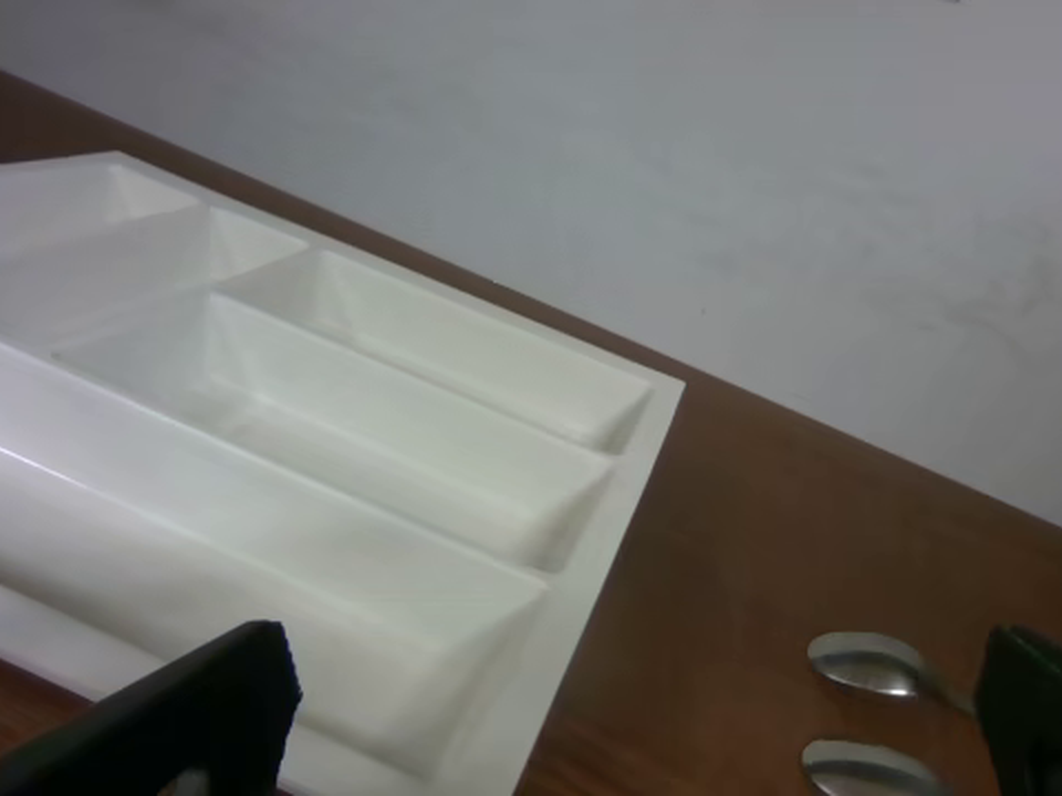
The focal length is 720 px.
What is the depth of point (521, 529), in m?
0.377
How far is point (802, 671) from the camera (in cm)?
35.6
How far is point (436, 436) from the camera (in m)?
0.387
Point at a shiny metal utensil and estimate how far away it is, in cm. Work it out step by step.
Pixel: (868, 662)
Endpoints: (887, 695), (901, 642)
Apparent size = √((901 - 887)² + (695 - 642)²) = 55 px
Real size ≈ 3.0 cm
Distance from the camera = focal length × real size / apparent size = 720 × 3.0 / 55 = 39.3 cm
